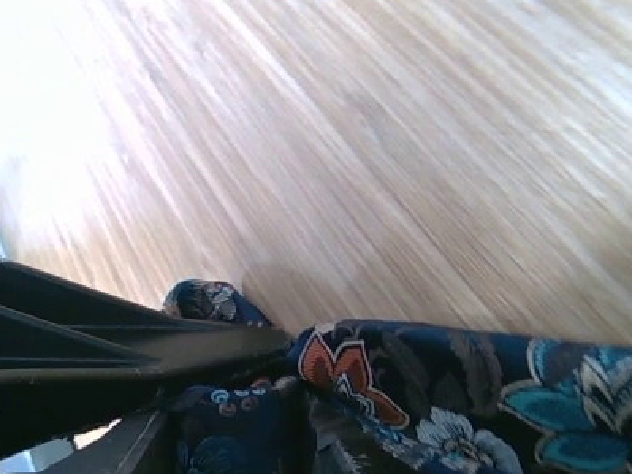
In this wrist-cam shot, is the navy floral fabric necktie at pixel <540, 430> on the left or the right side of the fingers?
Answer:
right
